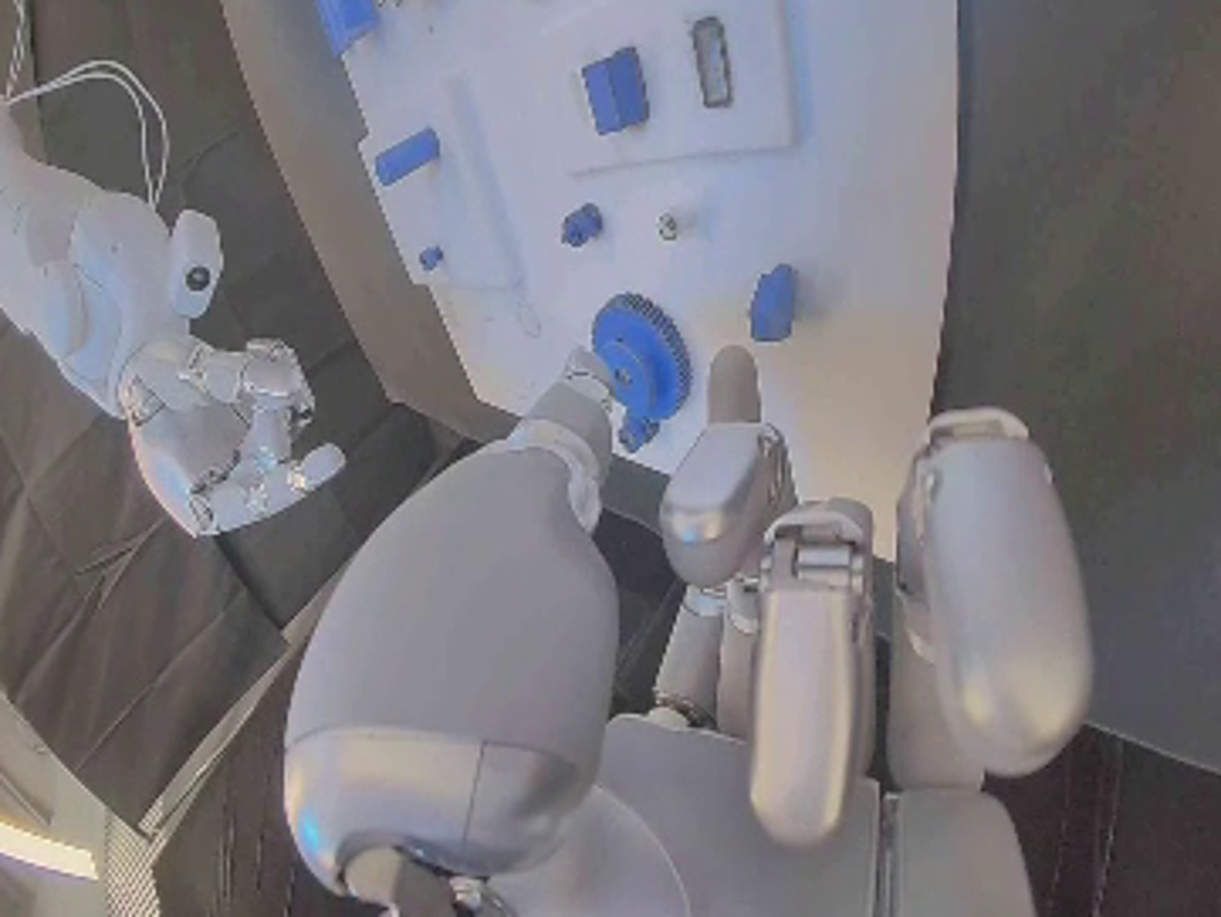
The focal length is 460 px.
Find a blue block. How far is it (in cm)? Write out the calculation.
Pixel: (613, 86)
Edges: (608, 59), (625, 125)
Size in pixels = √((625 − 608)² + (125 − 59)²) = 68 px
Actual size ≈ 2.0 cm
Depth = focal length × actual size / size in pixels = 460 × 2.0 / 68 = 13.5 cm
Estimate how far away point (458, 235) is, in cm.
27.2
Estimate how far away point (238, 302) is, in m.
0.794
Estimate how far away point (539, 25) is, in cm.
16.4
